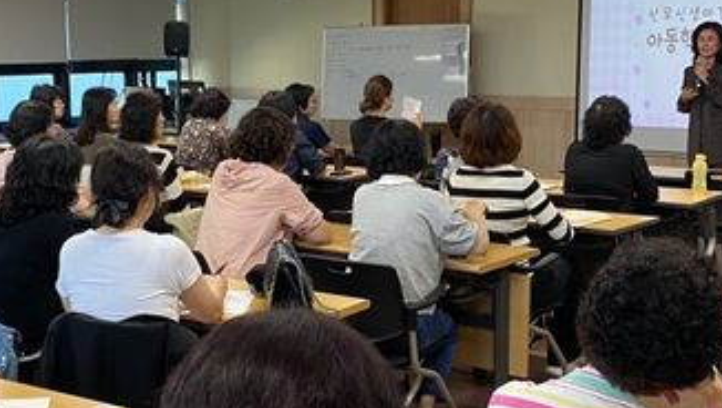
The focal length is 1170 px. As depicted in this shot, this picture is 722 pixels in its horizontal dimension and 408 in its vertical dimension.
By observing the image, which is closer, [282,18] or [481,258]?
[481,258]

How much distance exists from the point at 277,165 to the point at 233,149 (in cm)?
20

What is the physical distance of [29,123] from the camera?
250 inches

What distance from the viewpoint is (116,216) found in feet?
11.5

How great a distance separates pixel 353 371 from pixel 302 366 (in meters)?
0.06

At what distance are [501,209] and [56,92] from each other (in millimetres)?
5091

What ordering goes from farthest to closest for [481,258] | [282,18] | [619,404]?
1. [282,18]
2. [481,258]
3. [619,404]

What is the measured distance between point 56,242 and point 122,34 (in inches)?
347

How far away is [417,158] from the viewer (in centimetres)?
477

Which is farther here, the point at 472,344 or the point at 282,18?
the point at 282,18

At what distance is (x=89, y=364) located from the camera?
335 centimetres

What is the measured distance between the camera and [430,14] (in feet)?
39.7

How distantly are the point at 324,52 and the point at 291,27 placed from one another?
707 millimetres

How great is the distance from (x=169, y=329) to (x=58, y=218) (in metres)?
0.82

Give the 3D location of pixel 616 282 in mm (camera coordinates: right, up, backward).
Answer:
(433, -133, -1993)

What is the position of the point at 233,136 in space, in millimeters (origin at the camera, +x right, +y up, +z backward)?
(-541, 286, -4928)

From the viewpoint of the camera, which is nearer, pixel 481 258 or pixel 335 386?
pixel 335 386

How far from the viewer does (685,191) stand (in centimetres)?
709

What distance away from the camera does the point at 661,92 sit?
34.9 feet

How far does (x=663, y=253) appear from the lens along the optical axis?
6.68 feet

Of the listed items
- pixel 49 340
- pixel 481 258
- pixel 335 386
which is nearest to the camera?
pixel 335 386

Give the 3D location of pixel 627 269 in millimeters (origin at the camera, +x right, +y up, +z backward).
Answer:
(454, -111, -2001)

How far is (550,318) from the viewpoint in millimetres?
5881
